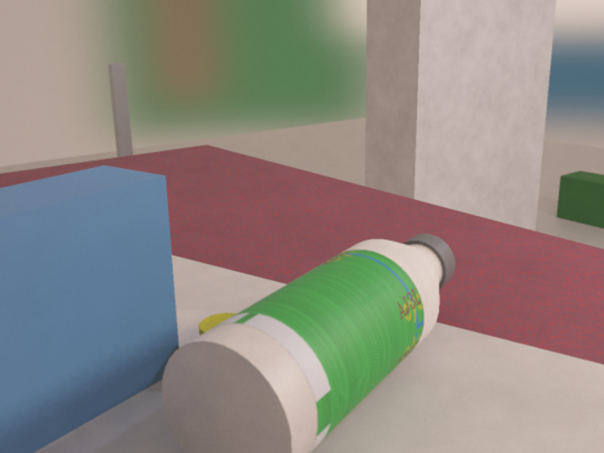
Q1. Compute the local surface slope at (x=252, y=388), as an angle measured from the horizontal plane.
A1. ~90°

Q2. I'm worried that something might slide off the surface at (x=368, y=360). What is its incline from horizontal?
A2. ~81°

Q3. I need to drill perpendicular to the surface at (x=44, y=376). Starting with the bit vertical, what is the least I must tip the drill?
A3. ~90°

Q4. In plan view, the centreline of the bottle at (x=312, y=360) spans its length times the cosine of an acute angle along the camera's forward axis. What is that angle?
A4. ~33°

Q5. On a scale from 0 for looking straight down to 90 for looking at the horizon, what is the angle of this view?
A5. ~73°

